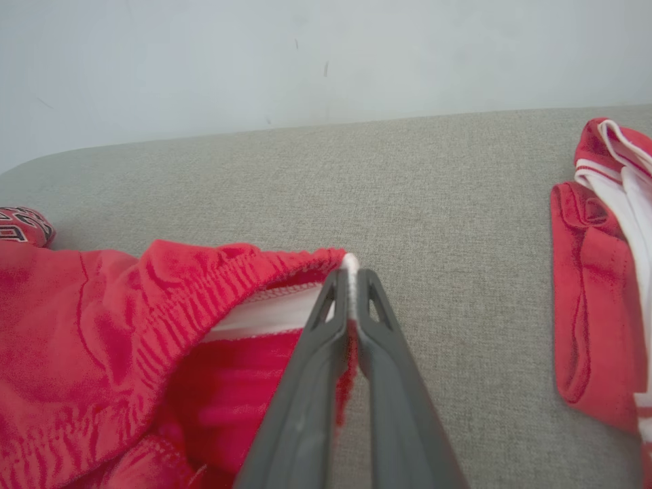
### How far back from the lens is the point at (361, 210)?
roughly 210 millimeters

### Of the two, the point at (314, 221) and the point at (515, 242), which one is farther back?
the point at (314, 221)

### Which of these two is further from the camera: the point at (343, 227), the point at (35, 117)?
the point at (35, 117)

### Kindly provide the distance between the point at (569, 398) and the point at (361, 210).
roughly 142 millimeters

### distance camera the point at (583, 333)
roughly 118 millimeters

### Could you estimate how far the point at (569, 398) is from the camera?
roughly 107 millimeters

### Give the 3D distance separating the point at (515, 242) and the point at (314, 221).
roughly 117 millimeters

